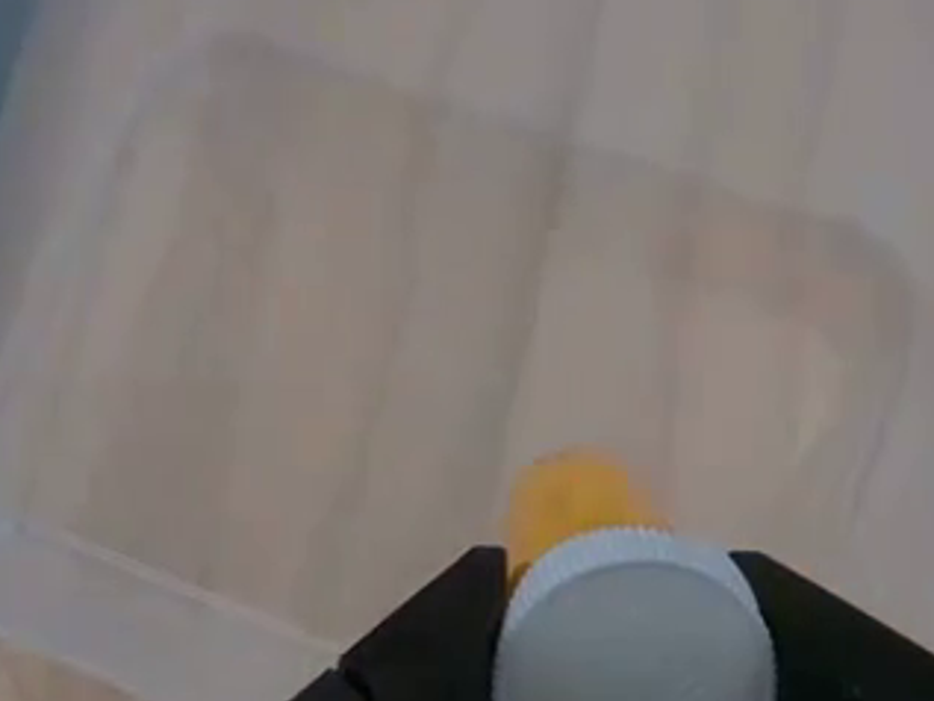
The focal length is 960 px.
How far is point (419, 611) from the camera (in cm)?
8.7
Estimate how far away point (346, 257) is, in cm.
20.7
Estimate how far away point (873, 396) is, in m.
0.193
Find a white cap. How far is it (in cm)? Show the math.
Pixel: (634, 661)
Endpoints: (496, 675), (773, 675)
Size in the image = 773 - 496 = 277 px
Physical size ≈ 2.5 cm
Depth = focal length * physical size / size in the image = 960 * 2.5 / 277 = 8.7 cm
